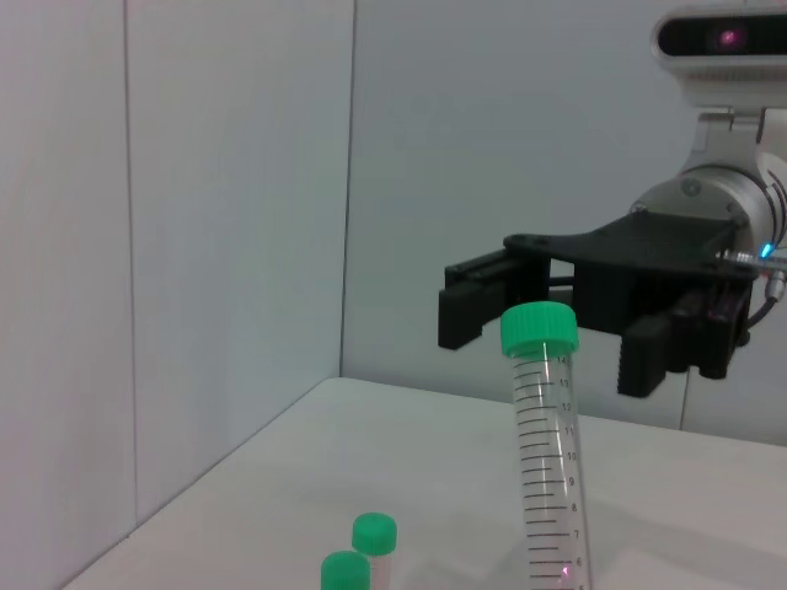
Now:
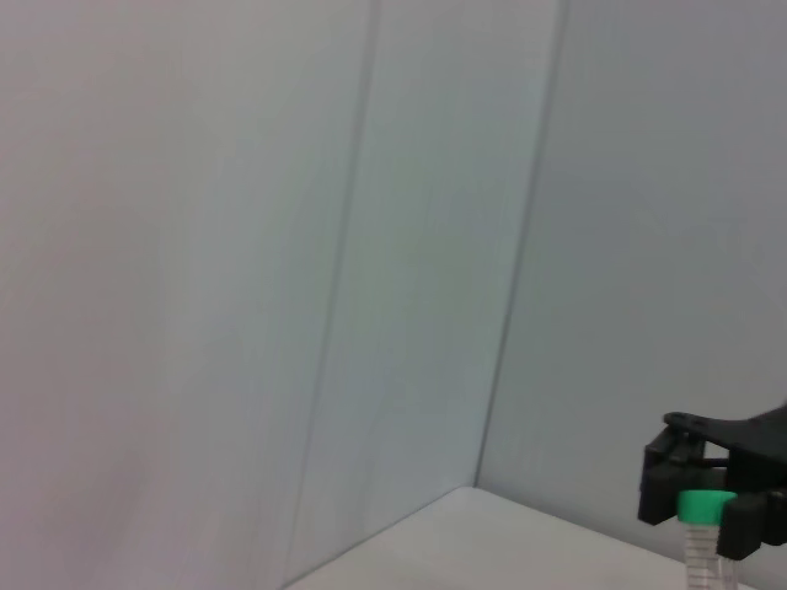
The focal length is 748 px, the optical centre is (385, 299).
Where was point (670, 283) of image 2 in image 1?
[505, 135]
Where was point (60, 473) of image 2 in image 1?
out of view
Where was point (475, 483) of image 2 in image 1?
[340, 373]
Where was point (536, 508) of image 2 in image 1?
[404, 385]
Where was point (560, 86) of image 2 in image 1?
out of view
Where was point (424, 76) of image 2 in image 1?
out of view
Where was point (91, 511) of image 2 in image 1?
out of view
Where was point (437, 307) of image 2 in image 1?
[265, 194]
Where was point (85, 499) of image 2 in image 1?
out of view
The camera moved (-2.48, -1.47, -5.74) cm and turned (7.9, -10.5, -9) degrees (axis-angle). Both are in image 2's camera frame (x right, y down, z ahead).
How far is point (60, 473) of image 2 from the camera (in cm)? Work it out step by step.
Match in image 1: out of view, so can't triangulate
Depth by eye ≈ 37.4 cm
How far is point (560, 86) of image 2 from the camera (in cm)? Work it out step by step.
Match in image 1: out of view, so can't triangulate
Depth by eye ≈ 88.2 cm
